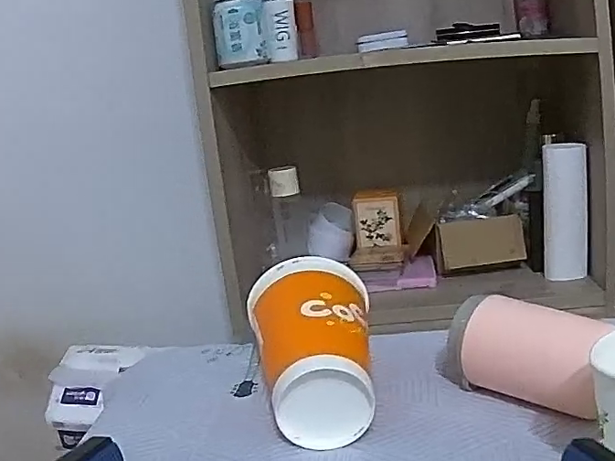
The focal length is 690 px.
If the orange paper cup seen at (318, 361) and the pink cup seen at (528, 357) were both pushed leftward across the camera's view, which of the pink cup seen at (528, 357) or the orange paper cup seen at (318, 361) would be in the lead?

the orange paper cup

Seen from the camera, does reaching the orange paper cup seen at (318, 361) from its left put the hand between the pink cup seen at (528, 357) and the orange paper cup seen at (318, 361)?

no

